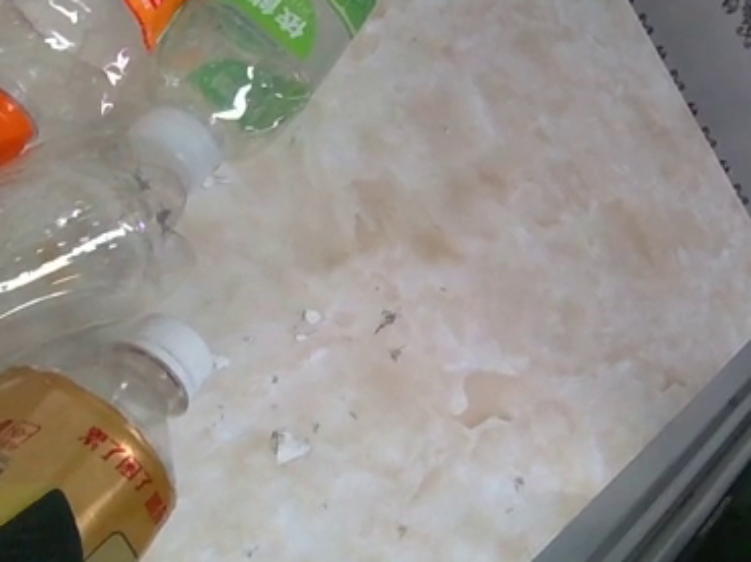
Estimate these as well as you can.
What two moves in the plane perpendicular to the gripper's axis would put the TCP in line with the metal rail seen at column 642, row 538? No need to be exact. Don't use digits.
Ninety-one millimetres to the right; two hundred fifty-three millimetres down.
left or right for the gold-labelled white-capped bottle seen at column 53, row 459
Left.
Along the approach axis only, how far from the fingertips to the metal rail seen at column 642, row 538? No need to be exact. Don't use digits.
Two hundred thirty-nine millimetres.
